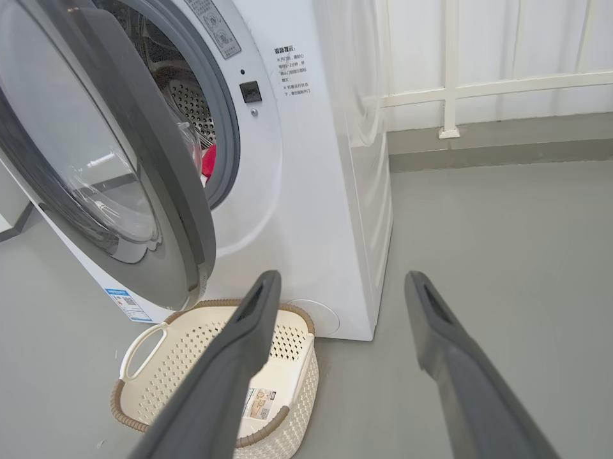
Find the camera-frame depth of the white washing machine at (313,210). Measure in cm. 41.4
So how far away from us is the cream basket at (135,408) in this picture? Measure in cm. 47.9
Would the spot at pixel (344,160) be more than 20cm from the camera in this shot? Yes.
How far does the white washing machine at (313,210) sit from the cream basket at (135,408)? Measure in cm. 39.9
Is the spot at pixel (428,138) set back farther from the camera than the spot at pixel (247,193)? Yes.
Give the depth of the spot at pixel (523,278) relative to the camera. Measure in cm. 60.1
